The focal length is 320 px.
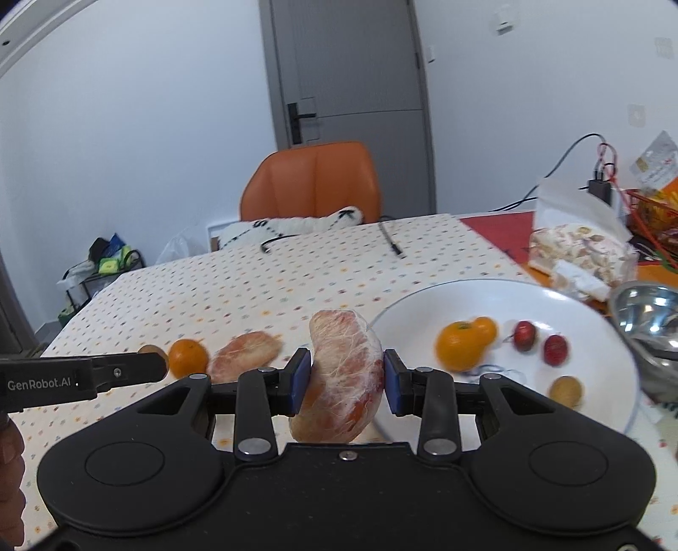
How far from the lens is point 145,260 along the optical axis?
1.726 metres

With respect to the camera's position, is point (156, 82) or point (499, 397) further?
point (156, 82)

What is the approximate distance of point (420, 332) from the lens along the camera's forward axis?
25.7 centimetres

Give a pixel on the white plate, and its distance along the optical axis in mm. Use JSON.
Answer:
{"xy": [424, 305], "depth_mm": 270}

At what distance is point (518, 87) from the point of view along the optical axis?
2.734 feet

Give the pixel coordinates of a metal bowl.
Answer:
(651, 314)

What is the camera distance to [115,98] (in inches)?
50.12

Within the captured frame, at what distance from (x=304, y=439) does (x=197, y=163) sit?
5.999 ft

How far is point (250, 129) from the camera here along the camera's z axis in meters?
1.542

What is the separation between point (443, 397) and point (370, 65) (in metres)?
1.855

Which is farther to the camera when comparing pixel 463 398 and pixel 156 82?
pixel 156 82

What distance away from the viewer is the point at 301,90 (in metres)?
1.483

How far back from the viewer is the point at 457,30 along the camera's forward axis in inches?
40.63

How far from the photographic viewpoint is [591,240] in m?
0.281

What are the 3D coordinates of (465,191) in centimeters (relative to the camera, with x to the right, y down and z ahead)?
(57.5, -43.5, 145.0)

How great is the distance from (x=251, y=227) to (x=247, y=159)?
0.887 meters

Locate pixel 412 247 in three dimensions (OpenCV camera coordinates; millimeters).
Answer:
(96, -48, 473)

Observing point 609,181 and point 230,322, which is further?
point 609,181

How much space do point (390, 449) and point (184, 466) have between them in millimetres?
41

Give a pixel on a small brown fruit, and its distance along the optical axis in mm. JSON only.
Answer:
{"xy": [566, 391], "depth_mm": 160}
